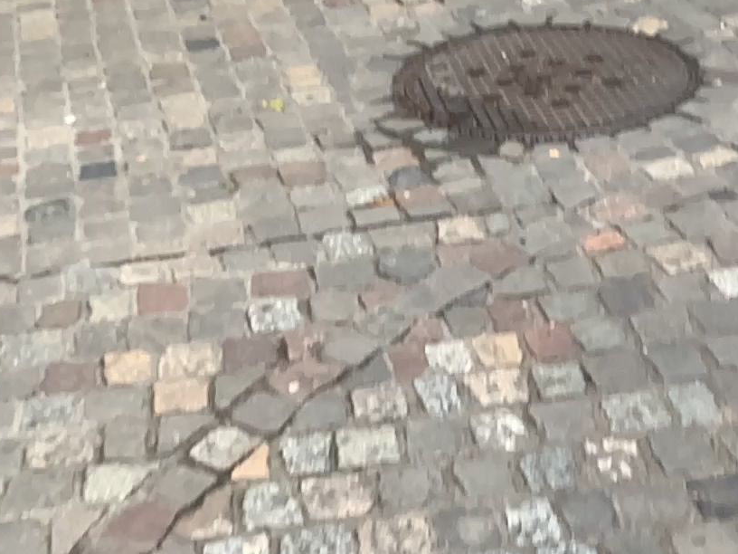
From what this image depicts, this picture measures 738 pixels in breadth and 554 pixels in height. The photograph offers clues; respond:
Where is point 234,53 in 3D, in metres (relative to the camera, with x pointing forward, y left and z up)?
(3.69, 0.34, 0.57)

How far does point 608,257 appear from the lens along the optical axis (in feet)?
8.73

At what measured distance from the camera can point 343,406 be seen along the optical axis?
2318 mm

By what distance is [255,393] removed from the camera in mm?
2361

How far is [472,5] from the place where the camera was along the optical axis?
389 centimetres

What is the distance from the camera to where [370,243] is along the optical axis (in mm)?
2770

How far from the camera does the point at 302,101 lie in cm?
338

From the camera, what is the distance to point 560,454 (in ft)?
7.15

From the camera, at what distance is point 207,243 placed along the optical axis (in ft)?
9.17

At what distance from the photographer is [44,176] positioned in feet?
10.2
